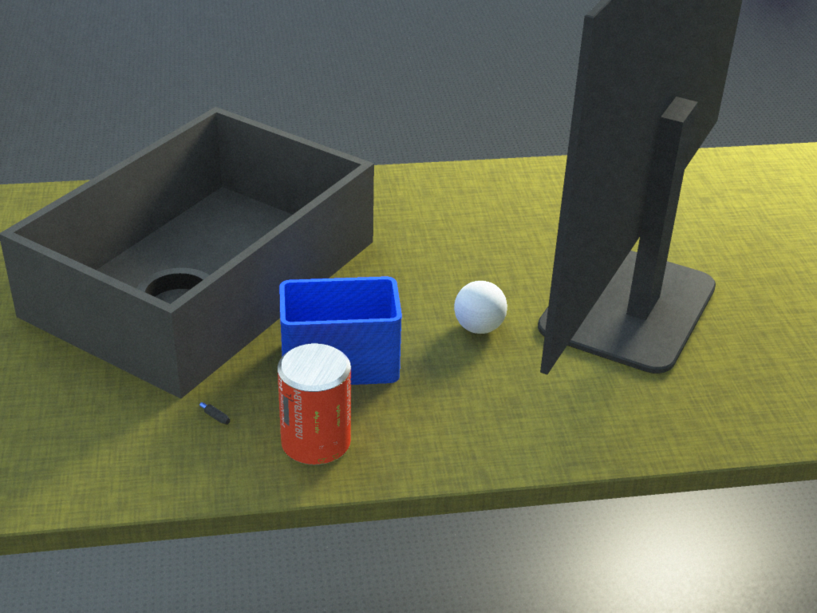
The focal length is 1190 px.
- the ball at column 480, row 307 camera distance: 139 cm
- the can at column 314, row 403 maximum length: 13 cm
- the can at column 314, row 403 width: 7 cm
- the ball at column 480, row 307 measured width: 6 cm
